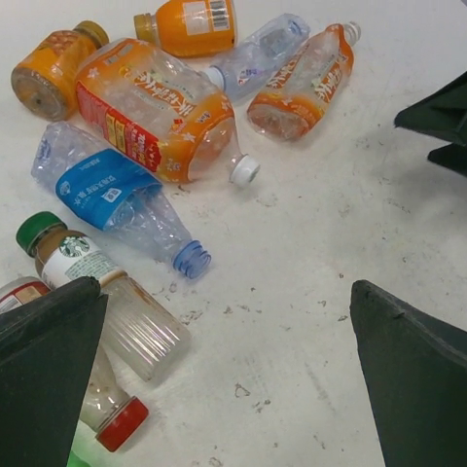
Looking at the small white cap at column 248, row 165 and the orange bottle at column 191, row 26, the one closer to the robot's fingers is the small white cap.
